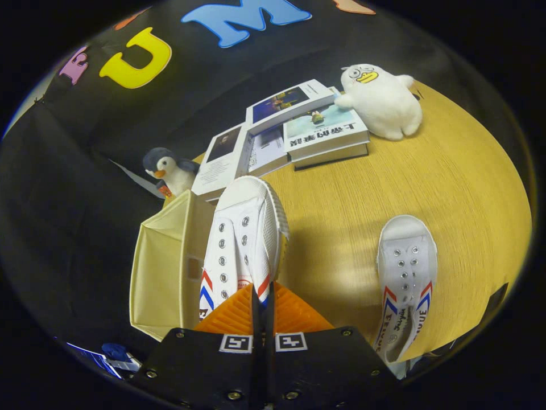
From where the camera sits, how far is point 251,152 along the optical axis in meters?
0.50

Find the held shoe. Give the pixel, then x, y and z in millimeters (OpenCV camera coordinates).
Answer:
[242, 245], at (-24, 36, 143)

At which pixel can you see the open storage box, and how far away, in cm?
(166, 273), 33.8 cm

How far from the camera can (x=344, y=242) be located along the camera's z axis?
0.29 meters

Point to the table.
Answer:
[462, 188]

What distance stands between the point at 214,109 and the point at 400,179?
2.385 feet

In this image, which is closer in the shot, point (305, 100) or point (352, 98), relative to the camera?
point (352, 98)

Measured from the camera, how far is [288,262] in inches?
12.74

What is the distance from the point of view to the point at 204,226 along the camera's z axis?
260mm

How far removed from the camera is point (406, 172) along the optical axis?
0.28m

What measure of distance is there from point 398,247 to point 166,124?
0.95 metres

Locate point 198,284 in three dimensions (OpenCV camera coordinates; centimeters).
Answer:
(-9.2, 11.3, 20.0)

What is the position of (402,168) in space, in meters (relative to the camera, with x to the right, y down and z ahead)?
(0.244, -0.081, 0.282)

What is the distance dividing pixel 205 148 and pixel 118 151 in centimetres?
54.2

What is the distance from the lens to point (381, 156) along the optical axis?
318 millimetres

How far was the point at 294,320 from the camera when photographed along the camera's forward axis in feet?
0.27

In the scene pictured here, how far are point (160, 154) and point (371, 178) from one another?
1.737ft

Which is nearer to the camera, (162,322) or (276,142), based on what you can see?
(162,322)

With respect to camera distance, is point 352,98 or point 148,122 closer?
point 352,98

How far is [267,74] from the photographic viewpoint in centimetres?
52.9
